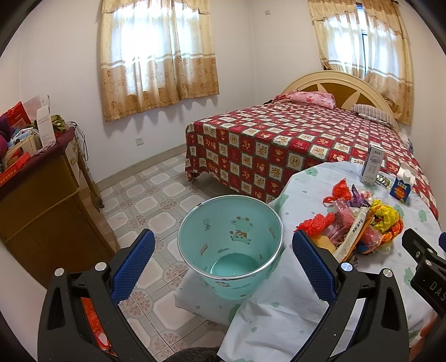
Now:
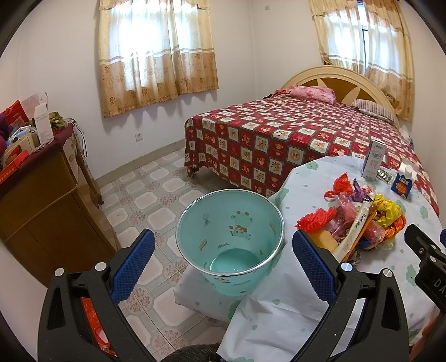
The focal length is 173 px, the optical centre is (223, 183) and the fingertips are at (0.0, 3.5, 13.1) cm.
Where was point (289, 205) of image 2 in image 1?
[288, 211]
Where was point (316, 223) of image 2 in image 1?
[314, 228]
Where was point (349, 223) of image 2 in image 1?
[347, 228]
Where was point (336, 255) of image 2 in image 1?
[335, 256]
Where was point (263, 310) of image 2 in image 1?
[263, 312]
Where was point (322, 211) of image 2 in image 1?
[320, 216]
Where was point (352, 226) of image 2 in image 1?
[349, 231]
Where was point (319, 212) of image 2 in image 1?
[317, 217]
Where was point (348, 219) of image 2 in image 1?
[346, 224]
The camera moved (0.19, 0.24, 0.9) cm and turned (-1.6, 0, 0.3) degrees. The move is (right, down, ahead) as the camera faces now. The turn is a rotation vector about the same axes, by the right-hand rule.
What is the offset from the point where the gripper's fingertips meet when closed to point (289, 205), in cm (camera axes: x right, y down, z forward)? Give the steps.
Same point in image 1: (288, 211)
Lens distortion: small
With the camera's turn undone = (288, 211) rotated by (1.6, 0, -0.3) degrees = (288, 206)
Disparity in x = 288 - 289 = -1 px, too small to triangulate
Depth ≈ 35.2 cm
Right of the camera ≈ 14.3 cm
Down from the camera ≈ 4.9 cm
Offset = (right, down, depth) - fingertips = (14.3, 4.9, 35.2) - (0.0, 3.5, 13.1) = (14.3, 1.4, 22.1) cm
Is that point where the fingertips would close? no
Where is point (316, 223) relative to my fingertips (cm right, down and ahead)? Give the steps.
Same point in image 1: (314, 228)
Lens distortion: too large to triangulate
Depth ≈ 24.5 cm
Right of the camera ≈ 15.1 cm
Down from the camera ≈ 6.5 cm
Offset = (right, down, depth) - fingertips = (15.1, 6.5, 24.5) - (0.0, 3.5, 13.1) = (15.1, 3.0, 11.4) cm
Is that point where the fingertips would close? no
